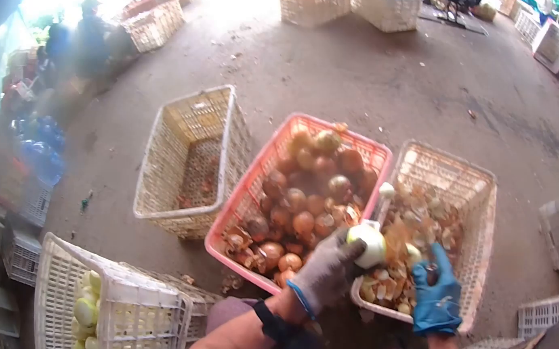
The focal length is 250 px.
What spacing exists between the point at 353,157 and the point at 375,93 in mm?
628

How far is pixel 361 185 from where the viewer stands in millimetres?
744

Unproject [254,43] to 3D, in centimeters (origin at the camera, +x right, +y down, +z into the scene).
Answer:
(-20.2, -89.3, 153.4)

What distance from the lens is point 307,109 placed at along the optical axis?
115.4 centimetres

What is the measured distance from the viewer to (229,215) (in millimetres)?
681

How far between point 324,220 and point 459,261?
1.621ft

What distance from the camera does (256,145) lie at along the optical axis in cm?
111.6

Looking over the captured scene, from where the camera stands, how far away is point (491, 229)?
20.05 inches

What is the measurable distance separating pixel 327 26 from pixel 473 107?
1106mm

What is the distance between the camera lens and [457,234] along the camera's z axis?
687mm

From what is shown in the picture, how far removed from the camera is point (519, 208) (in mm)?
731

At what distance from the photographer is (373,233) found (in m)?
0.35

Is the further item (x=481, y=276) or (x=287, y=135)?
(x=287, y=135)

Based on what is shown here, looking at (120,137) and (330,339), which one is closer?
(330,339)

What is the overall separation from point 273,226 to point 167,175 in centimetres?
51.1

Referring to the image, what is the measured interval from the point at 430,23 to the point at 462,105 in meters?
1.05

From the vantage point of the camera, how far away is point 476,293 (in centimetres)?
44.8

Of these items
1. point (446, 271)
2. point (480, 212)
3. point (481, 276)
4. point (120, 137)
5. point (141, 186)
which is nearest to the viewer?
point (446, 271)

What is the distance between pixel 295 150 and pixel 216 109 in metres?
0.41

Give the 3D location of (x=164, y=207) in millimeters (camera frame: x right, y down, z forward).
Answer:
(-459, 118, 904)

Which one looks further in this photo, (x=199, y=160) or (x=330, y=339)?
(x=199, y=160)

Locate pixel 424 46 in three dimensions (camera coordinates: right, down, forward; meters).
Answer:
(0.958, -0.935, 1.354)

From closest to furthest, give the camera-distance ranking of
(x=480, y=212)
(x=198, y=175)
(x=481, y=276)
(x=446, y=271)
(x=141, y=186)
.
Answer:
(x=446, y=271) → (x=481, y=276) → (x=480, y=212) → (x=141, y=186) → (x=198, y=175)
